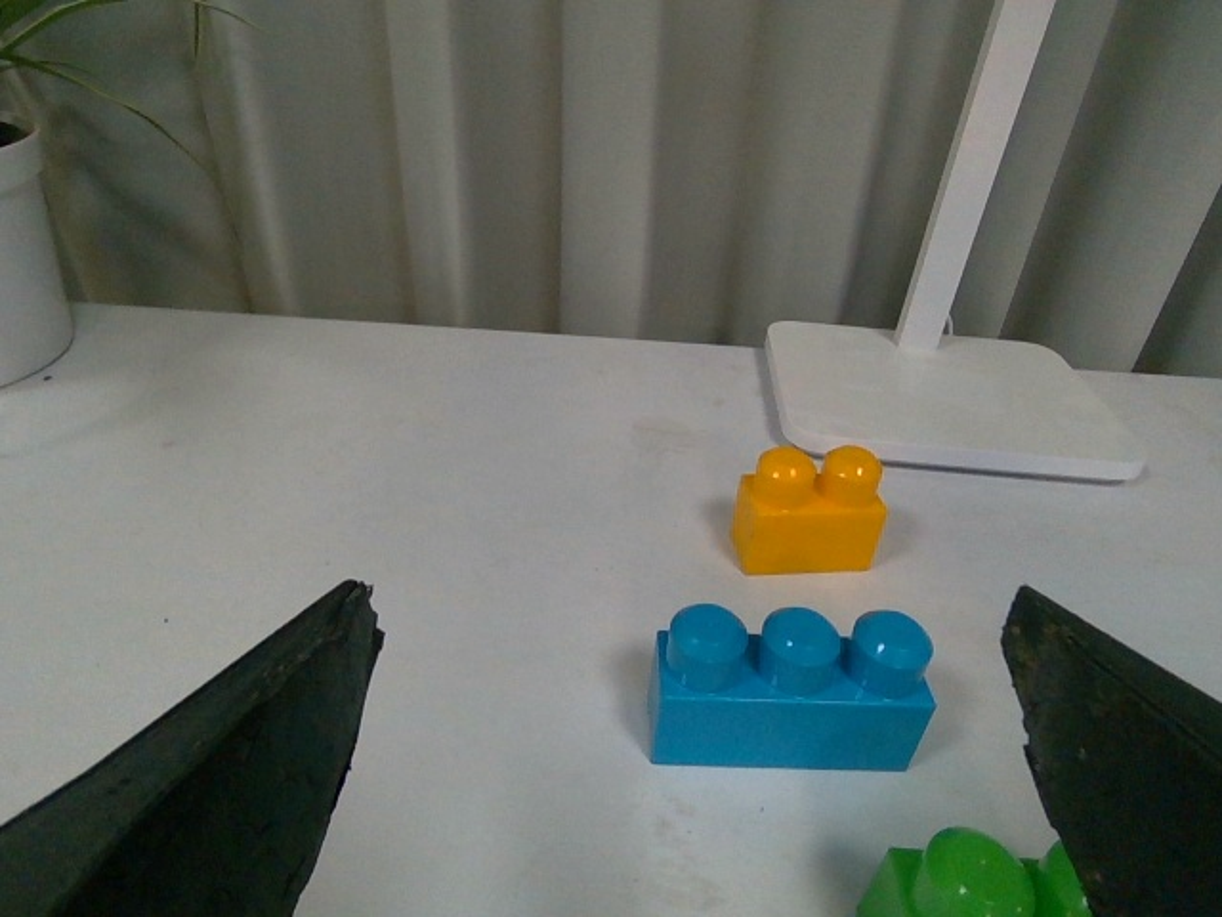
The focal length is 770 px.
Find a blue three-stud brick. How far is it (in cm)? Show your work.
Location: (795, 696)
Edges: (652, 682), (931, 692)
Size in the image = √((931 − 652)² + (692 − 682)²) = 279 px
Physical size ≈ 9.7 cm
Depth = focal length × physical size / size in the image = 770 × 9.7 / 279 = 26.8 cm
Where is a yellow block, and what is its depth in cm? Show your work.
Location: (804, 520)
Edges: (735, 511), (884, 506)
Size in the image = √((884 − 735)² + (511 − 506)²) = 149 px
Physical size ≈ 6.9 cm
Depth = focal length × physical size / size in the image = 770 × 6.9 / 149 = 35.7 cm
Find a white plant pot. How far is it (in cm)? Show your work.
Location: (35, 319)
Edges: (36, 132), (36, 371)
Size in the image = 371 − 132 = 239 px
Physical size ≈ 15.0 cm
Depth = focal length × physical size / size in the image = 770 × 15.0 / 239 = 48.3 cm
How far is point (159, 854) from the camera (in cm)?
6.1
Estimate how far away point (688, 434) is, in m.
0.478
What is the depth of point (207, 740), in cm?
6.9
